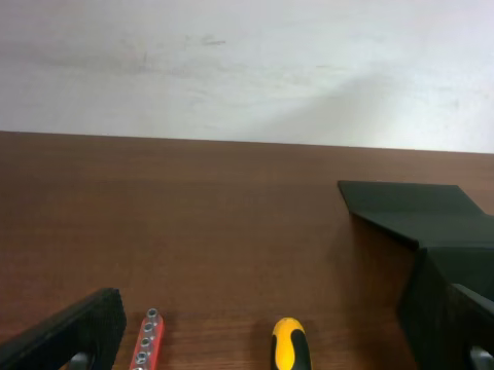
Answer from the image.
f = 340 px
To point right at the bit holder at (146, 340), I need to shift 4.0 inches left and 5.5 inches down.
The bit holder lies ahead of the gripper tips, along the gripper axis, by 4.0 inches.
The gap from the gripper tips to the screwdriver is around 6.5 inches.
